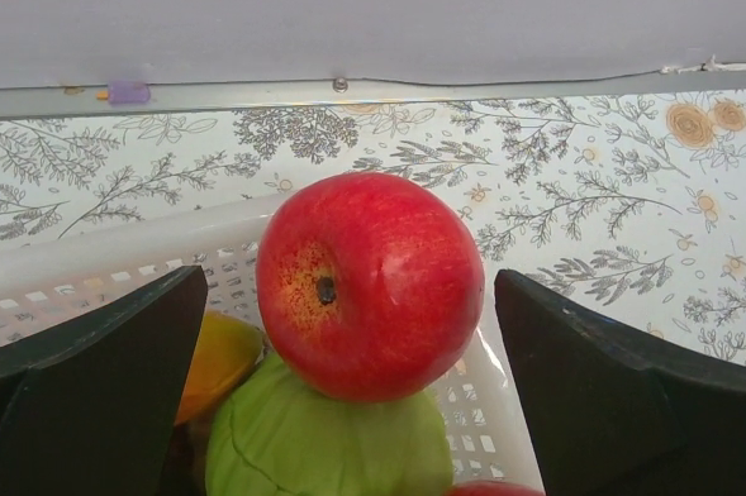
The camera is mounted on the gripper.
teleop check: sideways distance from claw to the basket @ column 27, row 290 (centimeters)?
Left: 12.0 cm
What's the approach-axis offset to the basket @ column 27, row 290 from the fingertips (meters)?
About 0.014 m
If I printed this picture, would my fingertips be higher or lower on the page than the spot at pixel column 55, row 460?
Higher
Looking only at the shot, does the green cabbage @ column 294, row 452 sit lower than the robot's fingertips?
Yes
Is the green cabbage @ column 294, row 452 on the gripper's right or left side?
Left
